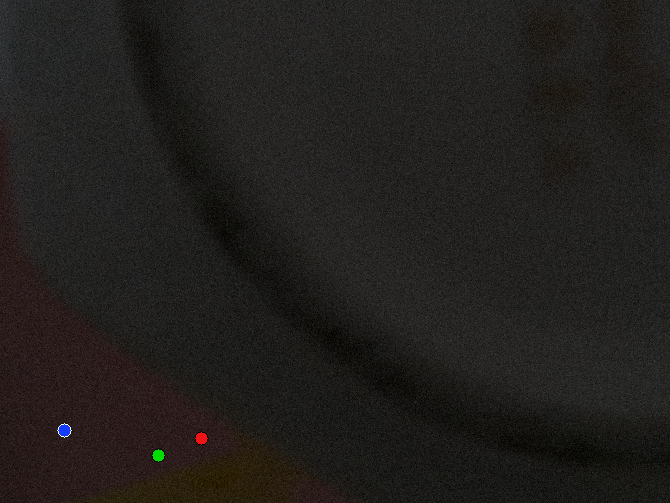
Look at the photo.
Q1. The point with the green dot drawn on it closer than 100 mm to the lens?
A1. Nope

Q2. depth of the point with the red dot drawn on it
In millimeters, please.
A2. 140 mm

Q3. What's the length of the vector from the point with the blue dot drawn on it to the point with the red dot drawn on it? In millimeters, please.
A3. 28 mm

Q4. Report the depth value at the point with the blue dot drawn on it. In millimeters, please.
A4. 140 mm

